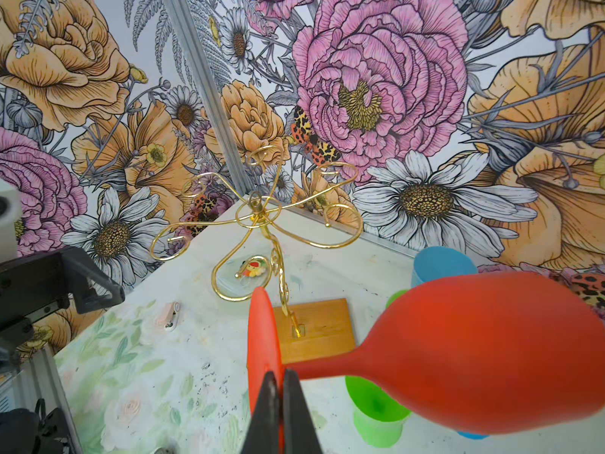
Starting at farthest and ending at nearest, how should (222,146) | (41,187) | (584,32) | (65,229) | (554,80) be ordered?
(222,146), (65,229), (41,187), (554,80), (584,32)

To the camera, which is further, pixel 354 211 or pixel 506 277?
pixel 354 211

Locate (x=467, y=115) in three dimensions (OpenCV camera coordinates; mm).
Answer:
(256, -163, 435)

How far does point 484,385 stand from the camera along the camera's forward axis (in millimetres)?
116

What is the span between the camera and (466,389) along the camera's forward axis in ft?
0.383

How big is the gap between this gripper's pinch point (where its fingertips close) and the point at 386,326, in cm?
7.1

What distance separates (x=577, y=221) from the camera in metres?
0.427

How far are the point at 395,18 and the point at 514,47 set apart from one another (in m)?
0.164

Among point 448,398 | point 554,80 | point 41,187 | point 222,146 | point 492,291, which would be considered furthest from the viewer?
point 222,146

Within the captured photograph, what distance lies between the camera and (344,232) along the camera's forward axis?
2.349 feet

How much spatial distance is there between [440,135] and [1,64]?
0.816m

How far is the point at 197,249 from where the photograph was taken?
2.511 feet

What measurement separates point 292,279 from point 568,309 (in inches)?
20.66

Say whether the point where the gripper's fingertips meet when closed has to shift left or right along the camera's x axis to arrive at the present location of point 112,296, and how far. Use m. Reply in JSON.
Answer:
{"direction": "left", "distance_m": 0.175}

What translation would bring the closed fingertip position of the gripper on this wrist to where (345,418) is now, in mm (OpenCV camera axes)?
(78, 241, 321)

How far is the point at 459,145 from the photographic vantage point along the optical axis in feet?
1.526

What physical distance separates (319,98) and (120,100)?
48.7cm

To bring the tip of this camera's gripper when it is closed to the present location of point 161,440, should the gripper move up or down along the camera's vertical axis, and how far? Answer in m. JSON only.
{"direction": "down", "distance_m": 0.307}

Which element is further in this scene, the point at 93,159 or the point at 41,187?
the point at 93,159

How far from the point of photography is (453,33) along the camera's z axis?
39.1cm

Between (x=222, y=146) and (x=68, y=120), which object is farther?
(x=222, y=146)

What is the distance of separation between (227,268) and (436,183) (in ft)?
1.743

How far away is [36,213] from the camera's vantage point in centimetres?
53.0

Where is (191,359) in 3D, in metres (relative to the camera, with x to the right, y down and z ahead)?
(-0.242, 0.270, 0.518)

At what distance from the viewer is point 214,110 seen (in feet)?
2.609

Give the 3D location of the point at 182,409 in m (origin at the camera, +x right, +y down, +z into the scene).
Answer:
(-0.230, 0.328, 0.451)

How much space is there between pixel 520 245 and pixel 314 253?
40.8 cm
